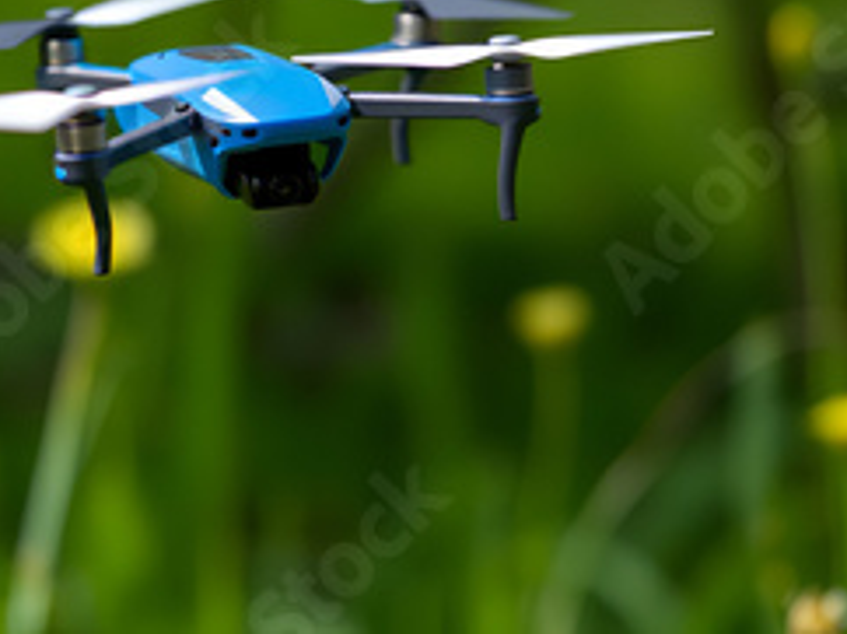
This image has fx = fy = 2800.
**what is distance of the drone to the camera
I need it in centimeters.**
About 110.0 centimeters.

**How long is it, the drone propeller at [495, 50]? I need it in centimeters.**
It comes to about 16.9 centimeters.

**How much distance separates the camera from the drone propeller at [495, 50]? I need it in centimeters.**
Its depth is about 112.7 centimeters.

